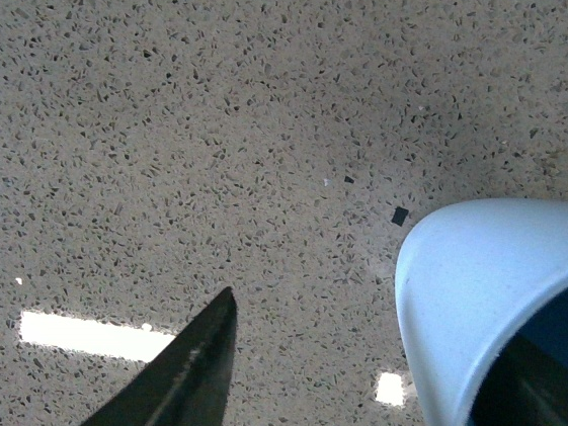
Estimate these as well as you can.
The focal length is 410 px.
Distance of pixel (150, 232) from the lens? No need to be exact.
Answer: 17 cm.
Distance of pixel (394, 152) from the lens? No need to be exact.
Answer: 16 cm.
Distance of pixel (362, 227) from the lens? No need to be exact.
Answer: 17 cm.
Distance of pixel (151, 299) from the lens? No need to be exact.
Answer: 18 cm.
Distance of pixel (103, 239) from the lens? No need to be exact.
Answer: 18 cm.
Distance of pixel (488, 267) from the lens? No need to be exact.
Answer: 8 cm.
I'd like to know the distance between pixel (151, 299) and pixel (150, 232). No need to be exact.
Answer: 3 cm.
